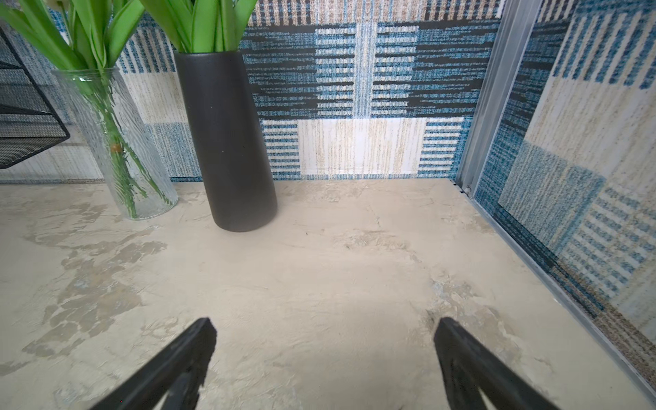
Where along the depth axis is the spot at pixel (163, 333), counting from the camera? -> 0.223 m
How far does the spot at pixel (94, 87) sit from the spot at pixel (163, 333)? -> 0.295 m
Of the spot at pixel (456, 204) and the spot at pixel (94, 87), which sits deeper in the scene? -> the spot at pixel (456, 204)
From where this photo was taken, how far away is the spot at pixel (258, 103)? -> 0.447 m
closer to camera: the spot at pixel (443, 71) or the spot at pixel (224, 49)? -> the spot at pixel (224, 49)
